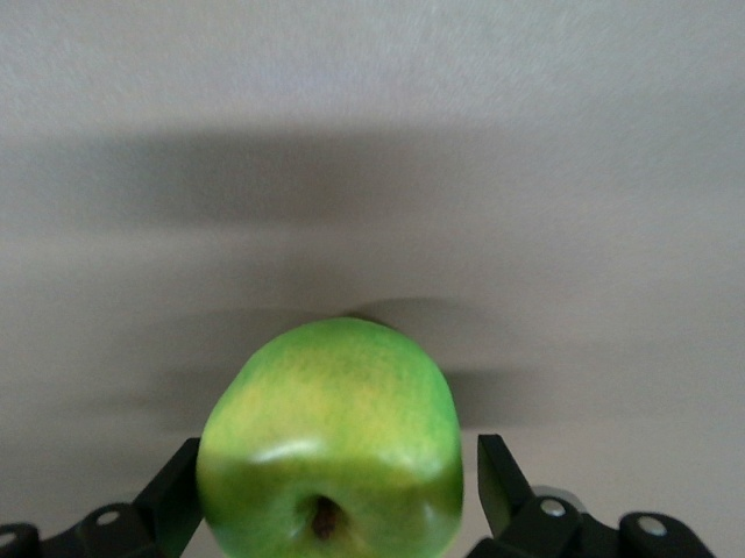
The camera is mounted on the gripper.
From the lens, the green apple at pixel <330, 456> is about 4.6 inches away.
